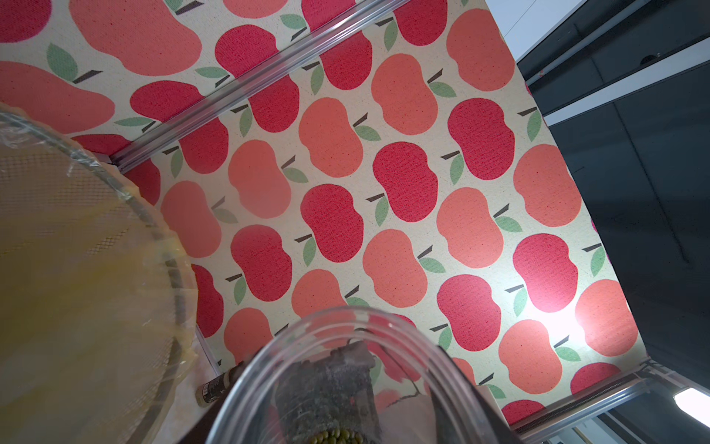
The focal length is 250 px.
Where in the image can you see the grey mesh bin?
[77,269]

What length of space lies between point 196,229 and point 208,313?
201 mm

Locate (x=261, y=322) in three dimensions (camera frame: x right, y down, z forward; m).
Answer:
(-0.225, 0.250, 0.631)

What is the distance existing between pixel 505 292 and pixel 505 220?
165mm

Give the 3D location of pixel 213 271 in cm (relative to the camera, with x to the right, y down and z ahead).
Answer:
(-34.8, 12.9, 63.1)

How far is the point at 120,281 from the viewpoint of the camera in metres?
0.211

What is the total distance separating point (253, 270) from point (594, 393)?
2.916 ft

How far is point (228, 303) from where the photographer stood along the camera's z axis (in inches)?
24.89

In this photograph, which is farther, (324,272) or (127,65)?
(324,272)

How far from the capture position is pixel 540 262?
0.600 meters

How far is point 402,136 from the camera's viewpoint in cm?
60.6

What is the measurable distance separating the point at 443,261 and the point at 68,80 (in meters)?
0.777

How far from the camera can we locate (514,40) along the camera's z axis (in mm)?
1942

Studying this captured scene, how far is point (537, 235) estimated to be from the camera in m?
0.597

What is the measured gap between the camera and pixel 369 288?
0.618m

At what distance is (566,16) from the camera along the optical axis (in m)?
1.615

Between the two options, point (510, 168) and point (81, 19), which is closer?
point (81, 19)

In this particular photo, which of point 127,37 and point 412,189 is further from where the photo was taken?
point 412,189
